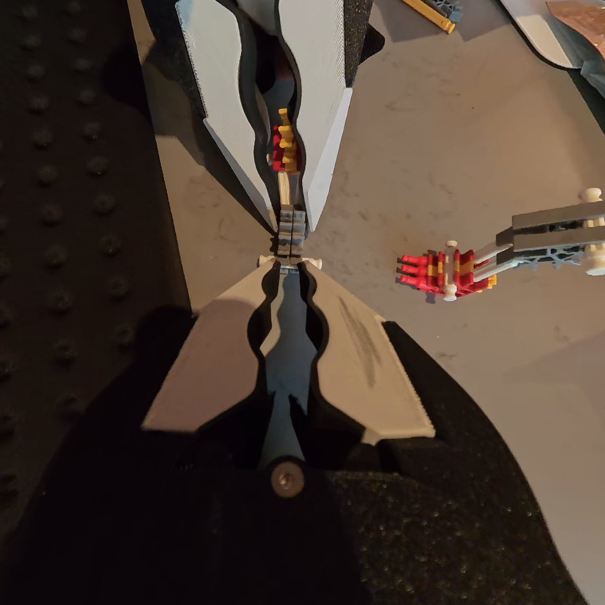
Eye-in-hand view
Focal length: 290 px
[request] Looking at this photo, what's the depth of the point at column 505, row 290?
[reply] That's 0.179 meters.
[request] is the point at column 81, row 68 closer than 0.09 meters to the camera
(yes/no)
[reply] no
